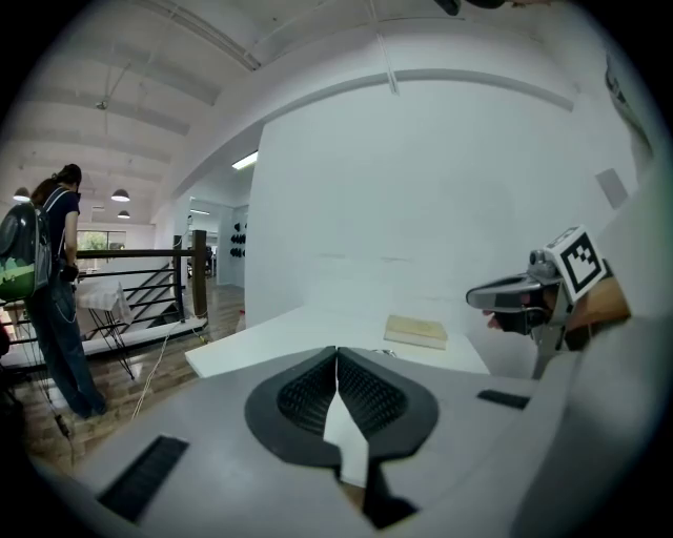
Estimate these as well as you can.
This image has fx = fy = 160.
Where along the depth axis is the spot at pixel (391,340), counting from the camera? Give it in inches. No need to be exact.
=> 21
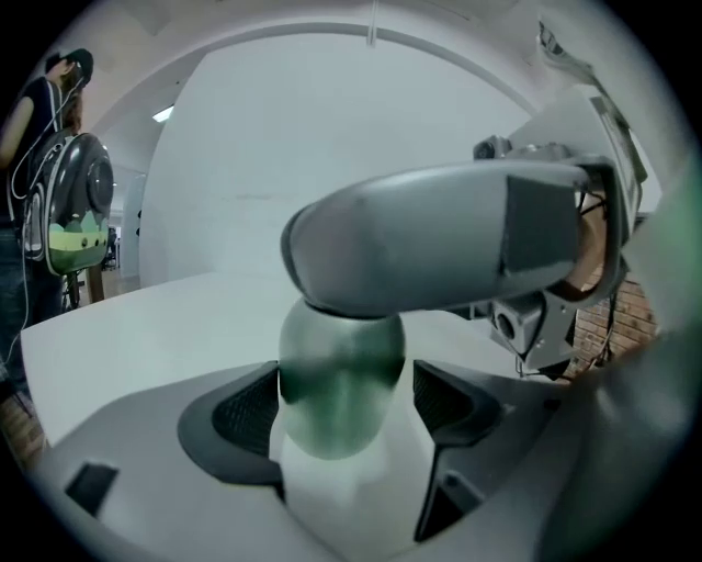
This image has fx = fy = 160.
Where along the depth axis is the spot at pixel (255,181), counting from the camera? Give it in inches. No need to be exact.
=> 20
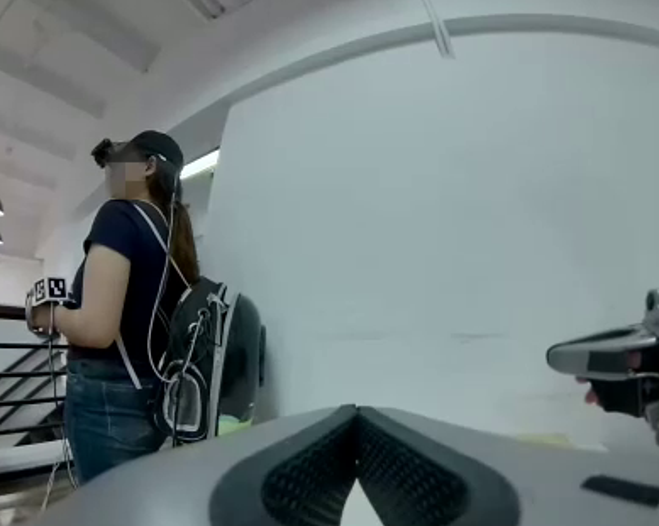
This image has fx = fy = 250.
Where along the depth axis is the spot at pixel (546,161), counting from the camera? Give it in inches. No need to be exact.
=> 22
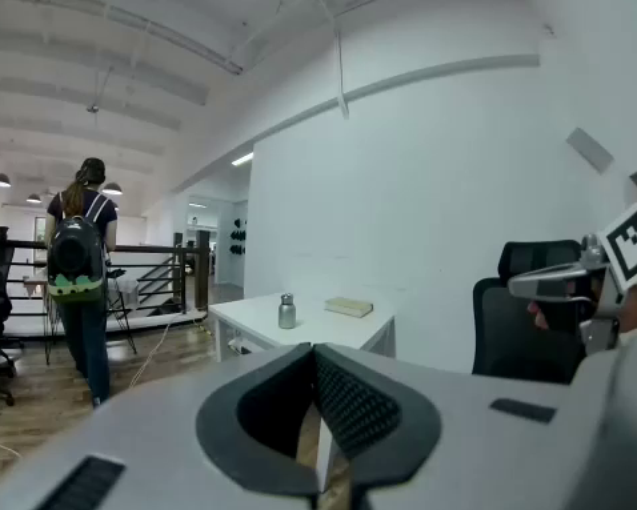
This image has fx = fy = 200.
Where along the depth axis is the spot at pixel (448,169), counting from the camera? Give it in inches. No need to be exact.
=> 35
